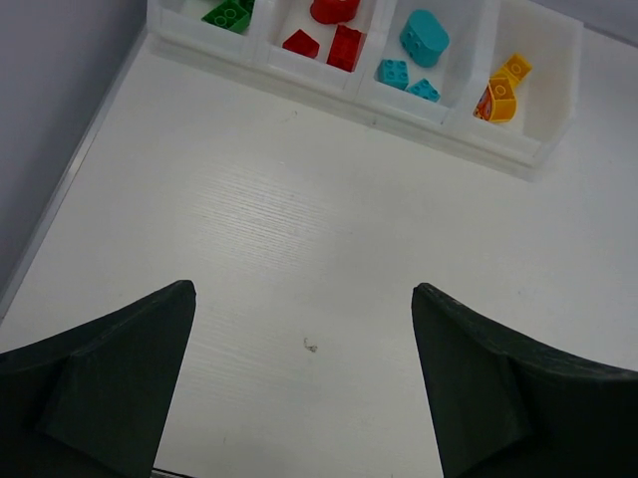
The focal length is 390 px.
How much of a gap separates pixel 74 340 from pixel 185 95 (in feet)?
1.350

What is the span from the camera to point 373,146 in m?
0.460

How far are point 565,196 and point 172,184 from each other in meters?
0.472

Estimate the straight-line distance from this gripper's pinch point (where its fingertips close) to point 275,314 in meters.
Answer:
0.253

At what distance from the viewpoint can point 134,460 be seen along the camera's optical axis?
10.2 centimetres

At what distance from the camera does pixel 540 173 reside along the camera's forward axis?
48.8 centimetres

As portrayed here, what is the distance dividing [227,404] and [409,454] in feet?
0.605

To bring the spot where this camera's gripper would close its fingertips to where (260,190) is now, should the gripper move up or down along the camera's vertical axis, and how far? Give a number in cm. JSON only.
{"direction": "up", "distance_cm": 7.6}

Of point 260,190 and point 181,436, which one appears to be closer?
point 181,436

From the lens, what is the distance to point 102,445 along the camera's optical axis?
87 millimetres

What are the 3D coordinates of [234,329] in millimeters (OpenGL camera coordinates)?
(-79, -83, -385)

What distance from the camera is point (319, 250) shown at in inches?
16.45

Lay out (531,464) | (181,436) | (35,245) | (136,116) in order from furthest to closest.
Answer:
(136,116), (35,245), (181,436), (531,464)

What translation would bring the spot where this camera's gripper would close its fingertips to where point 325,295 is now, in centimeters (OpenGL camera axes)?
(1.6, -3.5, -25.8)

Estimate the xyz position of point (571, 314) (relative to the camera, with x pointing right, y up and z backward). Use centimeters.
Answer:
(29.7, -8.0, -44.6)

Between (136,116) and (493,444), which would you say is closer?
(493,444)

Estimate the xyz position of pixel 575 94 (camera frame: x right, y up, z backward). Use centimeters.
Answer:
(29.3, 17.0, -43.2)

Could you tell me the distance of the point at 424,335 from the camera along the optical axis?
131 millimetres

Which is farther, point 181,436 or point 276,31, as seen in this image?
point 276,31

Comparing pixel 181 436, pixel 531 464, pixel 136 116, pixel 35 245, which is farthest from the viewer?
pixel 136 116

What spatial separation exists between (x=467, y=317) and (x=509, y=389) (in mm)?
34

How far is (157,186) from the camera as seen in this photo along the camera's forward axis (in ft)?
1.339

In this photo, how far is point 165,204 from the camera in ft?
1.328

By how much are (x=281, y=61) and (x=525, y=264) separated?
0.362m

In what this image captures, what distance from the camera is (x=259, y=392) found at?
374 mm

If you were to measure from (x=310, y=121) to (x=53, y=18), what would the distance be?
0.878 ft

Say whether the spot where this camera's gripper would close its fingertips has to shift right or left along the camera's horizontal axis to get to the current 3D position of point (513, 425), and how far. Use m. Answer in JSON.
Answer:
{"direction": "right", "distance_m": 0.042}
